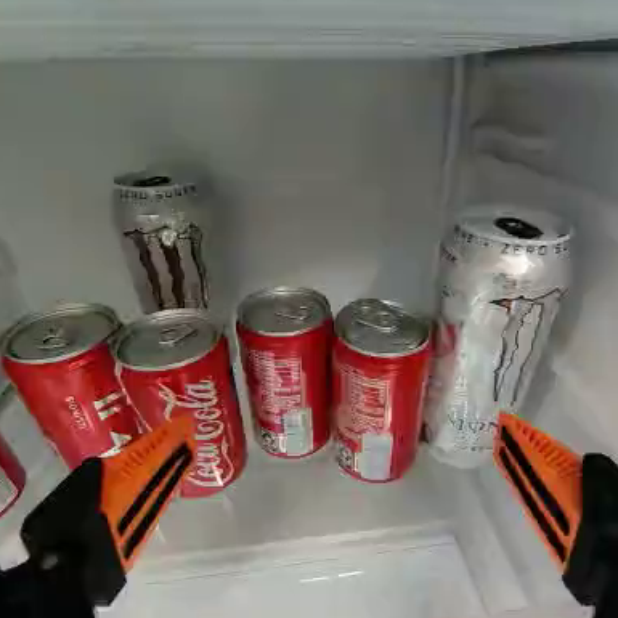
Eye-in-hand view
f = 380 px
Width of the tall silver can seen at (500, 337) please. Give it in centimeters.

Close to 5 cm.

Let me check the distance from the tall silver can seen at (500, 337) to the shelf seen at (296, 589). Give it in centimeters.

roughly 32 cm

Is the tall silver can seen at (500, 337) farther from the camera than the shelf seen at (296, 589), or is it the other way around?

The shelf is the more distant one.

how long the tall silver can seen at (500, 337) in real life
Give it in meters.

I'd guess 0.15 m.

